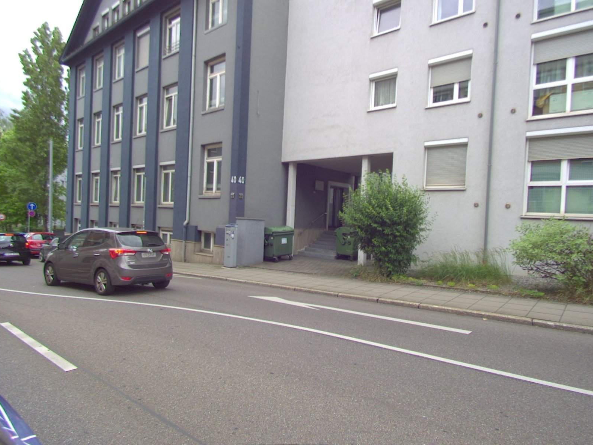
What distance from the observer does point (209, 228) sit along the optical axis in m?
16.2

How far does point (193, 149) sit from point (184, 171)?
1.10m

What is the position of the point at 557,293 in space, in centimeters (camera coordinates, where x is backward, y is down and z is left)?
(-838, 155, -587)

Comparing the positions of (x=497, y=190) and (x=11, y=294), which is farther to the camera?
(x=497, y=190)

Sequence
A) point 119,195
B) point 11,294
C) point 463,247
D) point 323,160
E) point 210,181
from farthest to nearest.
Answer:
point 119,195 → point 210,181 → point 323,160 → point 463,247 → point 11,294

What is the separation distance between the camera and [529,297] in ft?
27.3

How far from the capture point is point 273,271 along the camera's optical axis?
13385mm

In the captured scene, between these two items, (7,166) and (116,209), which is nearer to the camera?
(116,209)

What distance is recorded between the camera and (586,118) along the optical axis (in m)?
9.85

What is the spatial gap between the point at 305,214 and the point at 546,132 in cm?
1063

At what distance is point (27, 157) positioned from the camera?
114ft

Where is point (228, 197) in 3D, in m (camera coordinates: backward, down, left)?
(-15.48, -1.00, 2.84)

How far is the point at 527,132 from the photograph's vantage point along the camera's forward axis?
35.0 feet

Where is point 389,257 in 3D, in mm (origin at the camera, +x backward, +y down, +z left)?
(-10660, 983, -2674)

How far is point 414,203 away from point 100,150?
21.1m

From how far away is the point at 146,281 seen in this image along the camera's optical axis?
8.08 meters

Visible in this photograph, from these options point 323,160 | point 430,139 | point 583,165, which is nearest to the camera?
point 583,165

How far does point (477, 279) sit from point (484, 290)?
799 millimetres

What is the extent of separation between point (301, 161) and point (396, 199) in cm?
680

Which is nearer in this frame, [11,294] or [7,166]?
[11,294]

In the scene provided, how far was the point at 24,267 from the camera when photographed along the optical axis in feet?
50.3

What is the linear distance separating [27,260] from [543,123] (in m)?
19.5

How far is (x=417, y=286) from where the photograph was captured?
9.67 m
